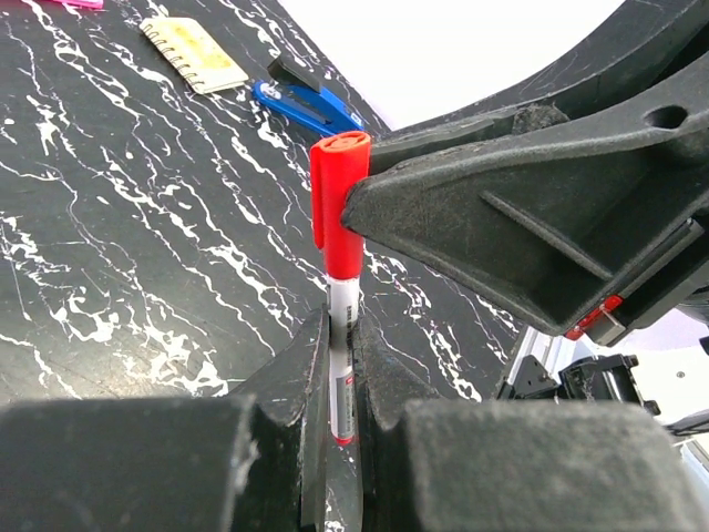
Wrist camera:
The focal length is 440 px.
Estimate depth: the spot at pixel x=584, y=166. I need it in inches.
Depth: 4.5 inches.
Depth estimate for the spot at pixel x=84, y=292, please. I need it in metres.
Around 0.321 metres.
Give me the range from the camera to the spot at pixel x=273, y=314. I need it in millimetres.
I'd say 405 millimetres.
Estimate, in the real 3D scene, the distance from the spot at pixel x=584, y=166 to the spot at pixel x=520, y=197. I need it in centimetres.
Just about 1.9 centimetres.
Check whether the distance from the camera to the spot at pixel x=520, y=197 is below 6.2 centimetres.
Nope
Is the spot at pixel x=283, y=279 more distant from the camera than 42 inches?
Nope
